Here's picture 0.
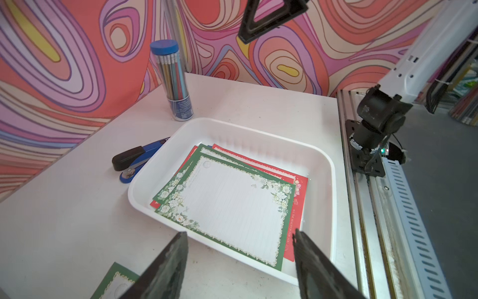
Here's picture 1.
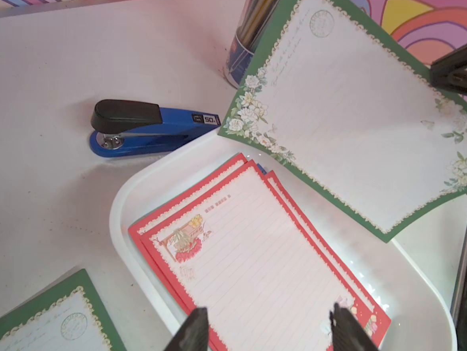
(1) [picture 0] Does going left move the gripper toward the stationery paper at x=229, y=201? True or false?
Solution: true
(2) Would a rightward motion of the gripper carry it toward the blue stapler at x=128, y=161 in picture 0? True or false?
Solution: false
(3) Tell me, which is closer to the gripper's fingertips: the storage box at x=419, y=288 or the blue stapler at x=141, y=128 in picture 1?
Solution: blue stapler
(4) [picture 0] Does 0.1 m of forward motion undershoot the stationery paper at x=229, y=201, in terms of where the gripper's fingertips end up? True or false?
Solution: true
